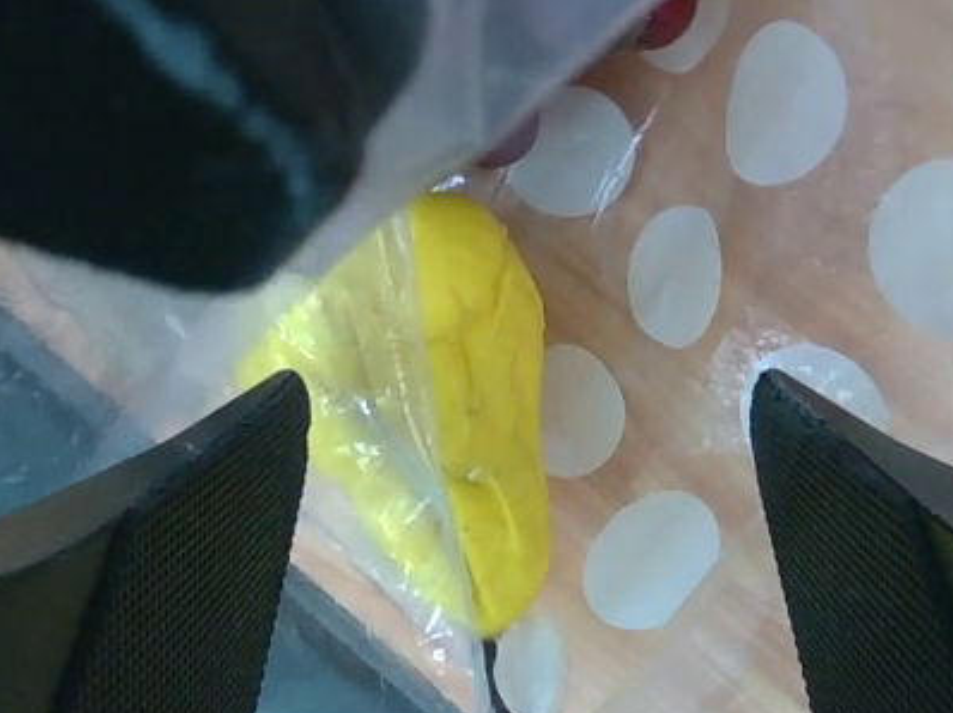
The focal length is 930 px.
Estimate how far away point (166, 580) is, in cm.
9.4
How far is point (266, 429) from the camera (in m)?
0.129
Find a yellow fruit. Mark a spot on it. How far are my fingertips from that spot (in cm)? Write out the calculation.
Where the fingertips would meet: at (531, 407), depth ≈ 14.9 cm
Yellow fruit: at (408, 415), depth ≈ 19.6 cm
Forward = object depth − fingertip depth = 19.6 − 14.9 = 4.7 cm
Right of the fingertips ≈ -2.6 cm
Down from the fingertips ≈ 0.8 cm
Straight-line distance = √(forward² + right² + down²) = √(4.7² + (-2.6)² + 0.8²) = 5.4 cm
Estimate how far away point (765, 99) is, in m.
0.203
